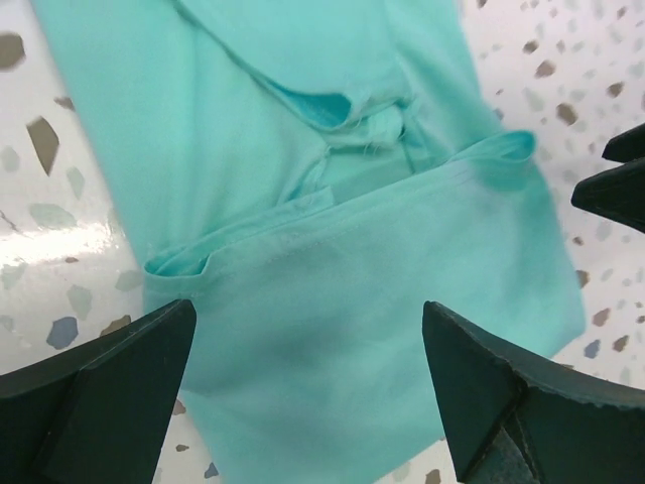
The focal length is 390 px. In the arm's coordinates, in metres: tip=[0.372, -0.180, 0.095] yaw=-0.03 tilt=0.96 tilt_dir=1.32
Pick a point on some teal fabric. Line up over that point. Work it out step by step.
Teal fabric: pixel (316, 178)
Spot straight below the gripper: (276, 301)
Gap right in the image ≈ 0.022 m
Gap up in the image ≈ 0.068 m
Image right, in the arm's axes = (cos(yaw), sin(yaw)) = (cos(-0.03), sin(-0.03)) = (1.000, -0.030)
Image up, in the arm's axes = (-sin(yaw), cos(yaw)) = (0.030, 1.000)
Move = gap right × image right + gap up × image up = 0.022 × (1.000, -0.030) + 0.068 × (0.030, 1.000) = (0.024, 0.067) m
New position = tip + move = (0.372, -0.180) + (0.024, 0.067) = (0.396, -0.113) m
Distance to move = √(0.024² + 0.067²) = 0.071 m
Lined up before the move (within 0.02 m)? 0.071 ≥ 0.02, so no
